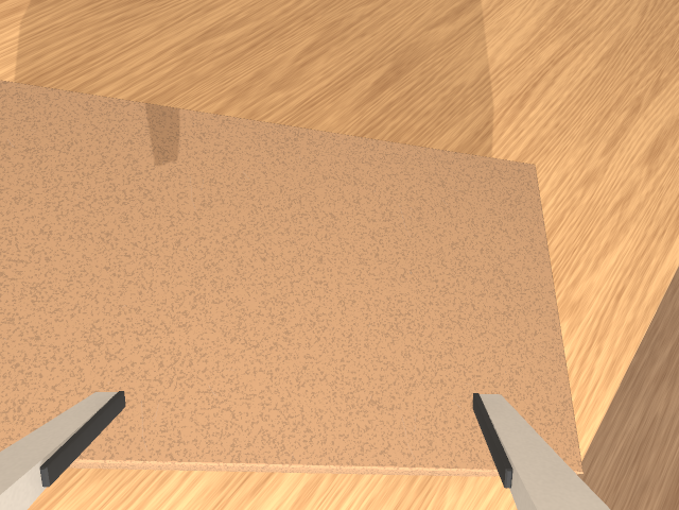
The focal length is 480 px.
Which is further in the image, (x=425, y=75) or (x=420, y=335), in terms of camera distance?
(x=425, y=75)

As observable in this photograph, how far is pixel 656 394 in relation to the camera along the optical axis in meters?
0.851

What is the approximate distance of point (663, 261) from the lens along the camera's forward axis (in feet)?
1.141

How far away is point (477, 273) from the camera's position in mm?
204

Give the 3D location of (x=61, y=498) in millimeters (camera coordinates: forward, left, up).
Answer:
(233, 129, -113)

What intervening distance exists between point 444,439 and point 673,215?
31.9 cm

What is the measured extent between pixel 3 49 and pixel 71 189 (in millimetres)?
214

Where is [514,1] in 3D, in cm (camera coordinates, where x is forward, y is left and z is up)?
(44.9, -16.8, 24.3)

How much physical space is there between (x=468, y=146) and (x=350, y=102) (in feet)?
0.315

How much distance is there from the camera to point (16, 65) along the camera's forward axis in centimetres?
32.9

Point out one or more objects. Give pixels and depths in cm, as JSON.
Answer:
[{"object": "box", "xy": [231, 291], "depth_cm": 18.5}]

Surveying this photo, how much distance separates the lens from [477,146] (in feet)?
1.199

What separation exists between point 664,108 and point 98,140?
1.515ft

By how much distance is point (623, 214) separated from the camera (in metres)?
0.361

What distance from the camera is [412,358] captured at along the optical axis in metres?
0.184

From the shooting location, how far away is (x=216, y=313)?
0.591 feet
